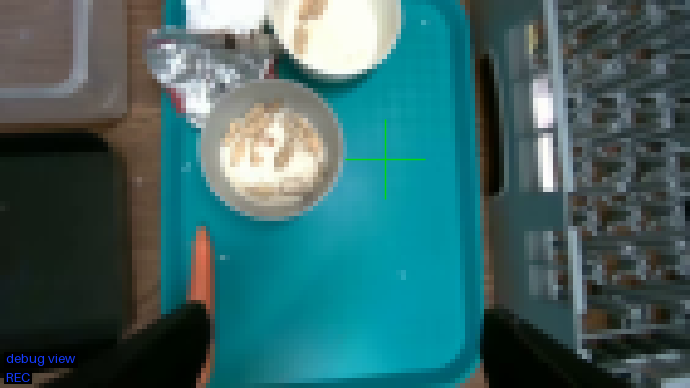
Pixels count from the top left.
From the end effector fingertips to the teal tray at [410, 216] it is 27.2 cm.
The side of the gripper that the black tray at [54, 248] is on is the left.
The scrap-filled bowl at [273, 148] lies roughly 25.6 cm from the fingertips.
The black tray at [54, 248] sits 30.8 cm from the camera.
